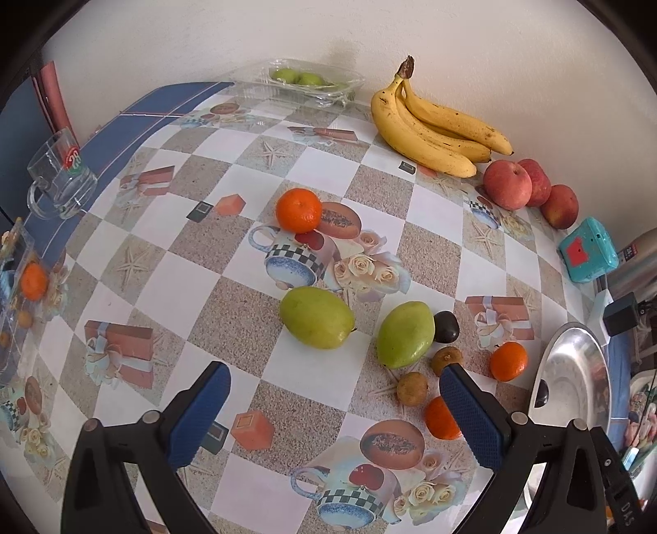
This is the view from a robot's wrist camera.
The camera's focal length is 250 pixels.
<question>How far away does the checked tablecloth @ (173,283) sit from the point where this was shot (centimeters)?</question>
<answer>The depth is 18.4 centimeters.</answer>
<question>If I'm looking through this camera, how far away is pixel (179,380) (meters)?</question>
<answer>Depth: 0.154 meters.</answer>
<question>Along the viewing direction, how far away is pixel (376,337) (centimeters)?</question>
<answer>Maybe 19.0 centimeters.</answer>
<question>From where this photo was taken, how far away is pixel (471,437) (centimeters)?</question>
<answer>Looks like 7.3 centimeters.</answer>
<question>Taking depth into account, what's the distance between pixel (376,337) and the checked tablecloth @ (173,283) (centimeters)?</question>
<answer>It comes to 17.5 centimeters.</answer>
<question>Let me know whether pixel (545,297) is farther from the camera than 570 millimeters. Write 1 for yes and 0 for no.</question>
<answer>0</answer>
